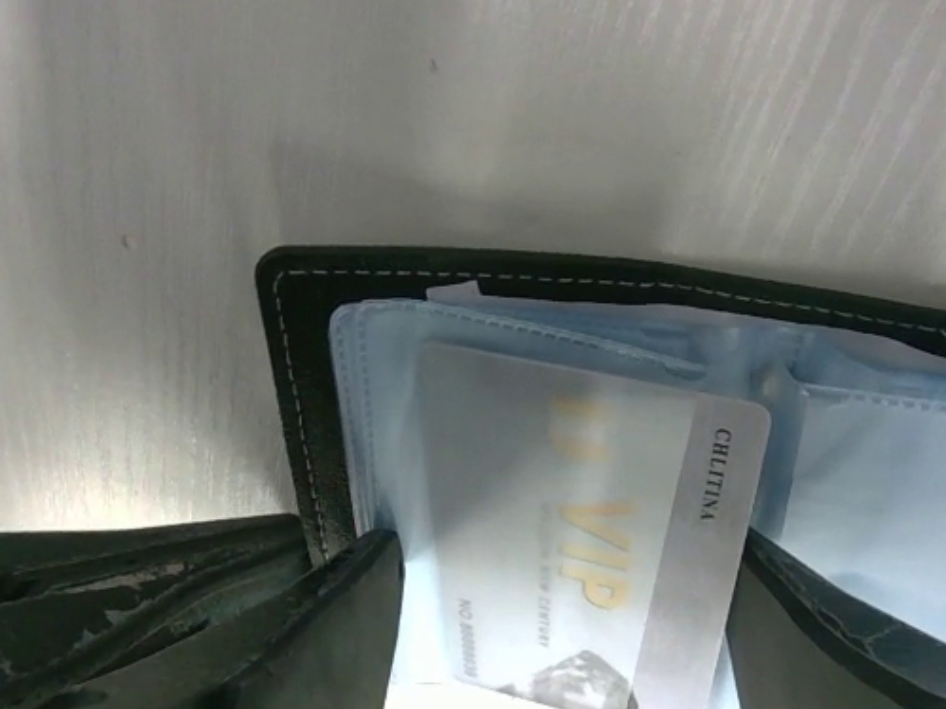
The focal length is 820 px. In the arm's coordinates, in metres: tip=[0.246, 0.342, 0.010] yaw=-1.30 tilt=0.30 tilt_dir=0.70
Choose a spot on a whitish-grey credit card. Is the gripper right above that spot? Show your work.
Whitish-grey credit card: pixel (590, 467)
Where the gripper would land: (557, 542)
Gap right in the picture ≈ 0.006 m
Gap up in the picture ≈ 0.021 m
Picture right, in the arm's axes = (cos(yaw), sin(yaw)) = (cos(-1.30), sin(-1.30)) = (0.267, -0.964)
Picture up, in the arm's axes = (-sin(yaw), cos(yaw)) = (0.964, 0.267)
Move = gap right × picture right + gap up × picture up = 0.006 × (0.267, -0.964) + 0.021 × (0.964, 0.267) = (0.022, 0.000) m
Target = tip + move = (0.246, 0.342) + (0.022, 0.000) = (0.268, 0.342) m
Distance to move = √(0.022² + 0.000²) = 0.022 m
Lined up (within 0.02 m)? 0.022 ≥ 0.02, so no
